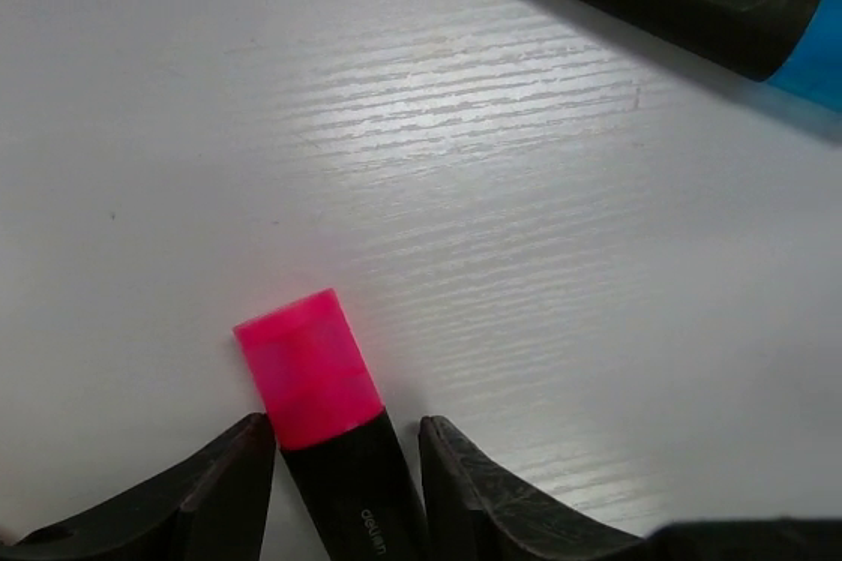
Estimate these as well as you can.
Operator: How far does the hand have to reach forward to get level with the blue-capped black marker @ (779, 39)? Round it. Don't use digits.
Robot: six centimetres
Operator: how far is the blue-capped black marker @ (779, 39) off the gripper centerline, left or right? Round it. Don't use digits.
Robot: right ten centimetres
Operator: Check whether the end effector's approach axis comes within 4 centimetres of the pink-capped black marker @ (312, 380).
Robot: yes
